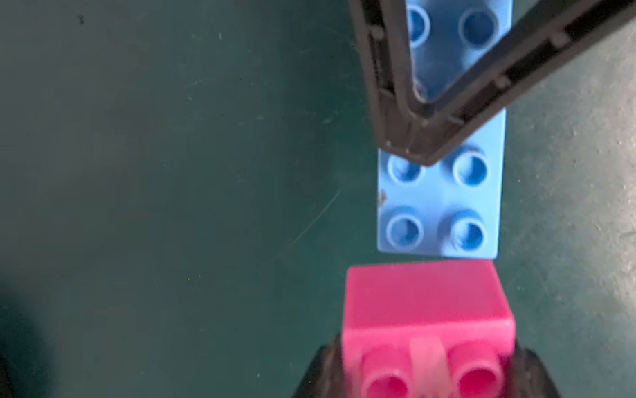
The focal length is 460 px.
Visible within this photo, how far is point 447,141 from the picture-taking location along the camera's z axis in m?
0.101

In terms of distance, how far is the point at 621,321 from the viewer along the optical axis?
18.7 cm

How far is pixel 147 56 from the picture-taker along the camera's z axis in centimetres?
20.9

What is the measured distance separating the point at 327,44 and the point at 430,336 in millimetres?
131

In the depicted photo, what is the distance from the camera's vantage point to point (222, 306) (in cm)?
23.9

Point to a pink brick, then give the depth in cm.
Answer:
(426, 316), 8.3 cm

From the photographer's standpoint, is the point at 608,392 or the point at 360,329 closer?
the point at 360,329

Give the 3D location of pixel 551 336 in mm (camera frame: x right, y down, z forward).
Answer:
(103, 57, 199)

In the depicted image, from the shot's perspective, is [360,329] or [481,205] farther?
[481,205]

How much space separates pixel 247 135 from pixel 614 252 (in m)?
0.162

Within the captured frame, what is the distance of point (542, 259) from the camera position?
0.188m

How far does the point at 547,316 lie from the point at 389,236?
0.118 meters

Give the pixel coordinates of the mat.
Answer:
(60,72)

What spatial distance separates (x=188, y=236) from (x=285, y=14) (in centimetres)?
10.3

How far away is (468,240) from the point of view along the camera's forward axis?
116 mm

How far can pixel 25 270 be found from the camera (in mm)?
262

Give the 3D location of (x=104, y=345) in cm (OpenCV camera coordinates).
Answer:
(-9.5, 6.1, 26.4)

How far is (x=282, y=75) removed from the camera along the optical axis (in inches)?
7.66

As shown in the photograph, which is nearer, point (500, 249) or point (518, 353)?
point (518, 353)
